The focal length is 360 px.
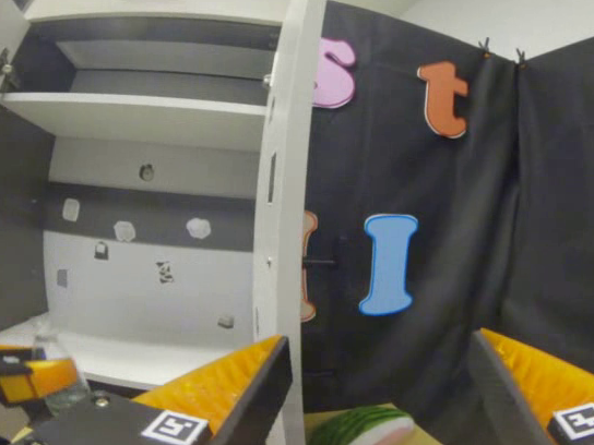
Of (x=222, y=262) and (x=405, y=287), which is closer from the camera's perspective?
(x=222, y=262)

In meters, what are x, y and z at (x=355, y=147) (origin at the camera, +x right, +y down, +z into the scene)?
(0.146, -0.216, 0.862)

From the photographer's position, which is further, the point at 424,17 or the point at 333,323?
the point at 424,17

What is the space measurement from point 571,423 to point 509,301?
100.9 centimetres

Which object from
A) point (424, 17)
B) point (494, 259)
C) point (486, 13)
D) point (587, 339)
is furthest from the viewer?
point (424, 17)

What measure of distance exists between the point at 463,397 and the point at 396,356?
0.35 metres

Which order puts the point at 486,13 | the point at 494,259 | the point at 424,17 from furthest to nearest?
1. the point at 424,17
2. the point at 486,13
3. the point at 494,259

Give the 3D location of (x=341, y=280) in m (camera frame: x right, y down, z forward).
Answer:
(0.110, 0.172, 0.885)

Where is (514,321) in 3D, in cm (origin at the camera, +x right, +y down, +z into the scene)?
(61.3, 34.9, 84.0)

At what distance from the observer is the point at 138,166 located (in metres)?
0.71

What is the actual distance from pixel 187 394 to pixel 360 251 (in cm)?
80.7

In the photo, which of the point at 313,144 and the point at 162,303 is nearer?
the point at 162,303

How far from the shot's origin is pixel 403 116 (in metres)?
0.87

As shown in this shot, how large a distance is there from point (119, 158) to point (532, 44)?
137.1 cm

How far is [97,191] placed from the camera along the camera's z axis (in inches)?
27.35

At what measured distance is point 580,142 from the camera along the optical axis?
674 millimetres

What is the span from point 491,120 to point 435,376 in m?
0.93

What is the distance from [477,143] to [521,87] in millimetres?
303

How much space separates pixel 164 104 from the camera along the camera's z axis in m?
0.43

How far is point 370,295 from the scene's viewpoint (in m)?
0.89

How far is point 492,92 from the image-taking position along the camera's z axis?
35.30 inches

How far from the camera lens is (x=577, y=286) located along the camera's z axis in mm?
662

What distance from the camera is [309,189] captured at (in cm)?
85.6
